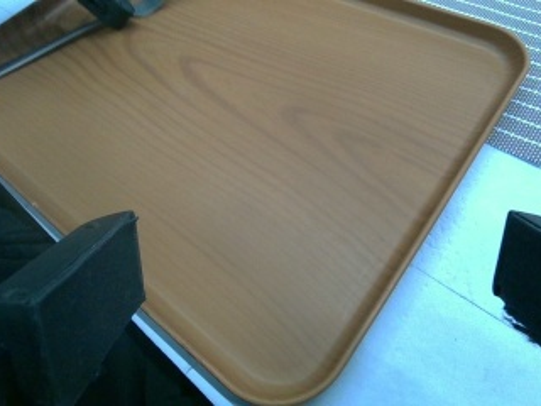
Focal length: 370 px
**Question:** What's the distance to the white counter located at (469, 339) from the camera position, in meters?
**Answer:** 0.161 m.

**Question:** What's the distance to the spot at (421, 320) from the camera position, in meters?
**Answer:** 0.168 m.

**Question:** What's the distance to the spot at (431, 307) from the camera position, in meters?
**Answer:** 0.170 m.

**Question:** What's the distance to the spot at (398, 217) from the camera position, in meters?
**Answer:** 0.190 m.

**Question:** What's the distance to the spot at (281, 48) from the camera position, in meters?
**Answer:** 0.267 m.

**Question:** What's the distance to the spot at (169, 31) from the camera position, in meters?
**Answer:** 0.297 m.

